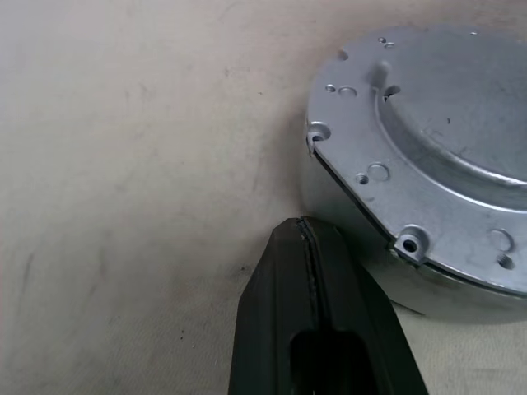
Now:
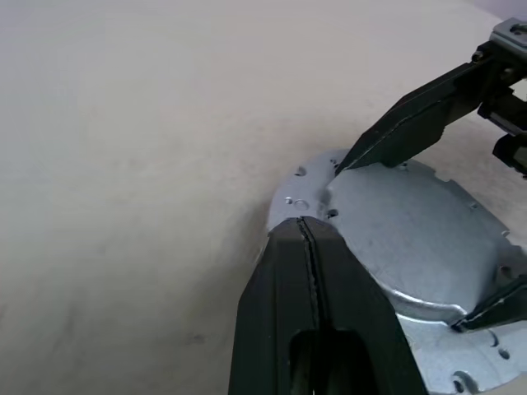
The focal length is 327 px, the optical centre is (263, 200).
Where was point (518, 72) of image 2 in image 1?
out of view
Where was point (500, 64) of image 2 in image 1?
out of view
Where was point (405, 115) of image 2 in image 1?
out of view
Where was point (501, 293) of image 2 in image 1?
out of view
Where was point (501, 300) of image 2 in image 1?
out of view
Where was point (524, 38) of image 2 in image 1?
out of view
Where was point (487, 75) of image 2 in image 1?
out of view
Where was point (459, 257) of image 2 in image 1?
out of view
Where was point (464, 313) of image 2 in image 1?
out of view
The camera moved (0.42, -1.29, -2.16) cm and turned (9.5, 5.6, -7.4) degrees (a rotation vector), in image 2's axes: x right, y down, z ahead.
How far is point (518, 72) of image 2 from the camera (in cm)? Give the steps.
Same point in image 1: out of view, so can't triangulate
Depth ≈ 12.0 cm
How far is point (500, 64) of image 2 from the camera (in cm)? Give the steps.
Same point in image 1: out of view, so can't triangulate
Depth ≈ 12.4 cm
